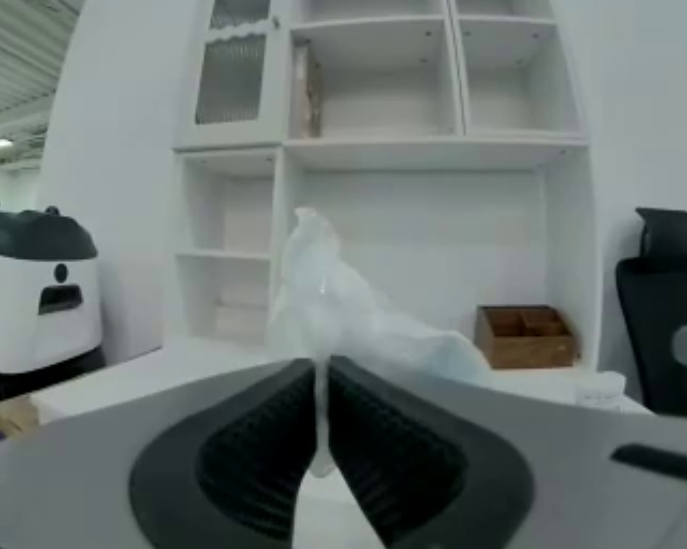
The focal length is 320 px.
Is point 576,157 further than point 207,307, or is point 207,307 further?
point 207,307

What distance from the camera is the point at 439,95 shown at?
0.763 meters

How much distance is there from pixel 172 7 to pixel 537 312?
63.90 inches

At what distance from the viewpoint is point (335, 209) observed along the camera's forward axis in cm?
89.4

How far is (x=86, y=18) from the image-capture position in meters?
0.973

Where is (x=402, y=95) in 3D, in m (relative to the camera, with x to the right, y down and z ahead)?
(0.180, -0.516, 0.841)

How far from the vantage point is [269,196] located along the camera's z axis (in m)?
0.908

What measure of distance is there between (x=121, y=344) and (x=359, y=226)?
948mm

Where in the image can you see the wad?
(338, 294)

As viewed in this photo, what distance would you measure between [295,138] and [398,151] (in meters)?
0.243

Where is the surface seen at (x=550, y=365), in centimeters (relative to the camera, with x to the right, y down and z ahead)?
(45.2, 21.4, 66.0)

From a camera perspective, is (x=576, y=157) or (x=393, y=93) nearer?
(x=576, y=157)

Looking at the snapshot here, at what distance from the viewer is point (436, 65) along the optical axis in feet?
2.474

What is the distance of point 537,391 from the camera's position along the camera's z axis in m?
0.572

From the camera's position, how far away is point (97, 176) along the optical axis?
1.002 meters

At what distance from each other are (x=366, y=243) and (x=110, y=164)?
0.990 metres

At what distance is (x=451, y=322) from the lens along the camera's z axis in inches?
34.59

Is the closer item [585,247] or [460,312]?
[585,247]
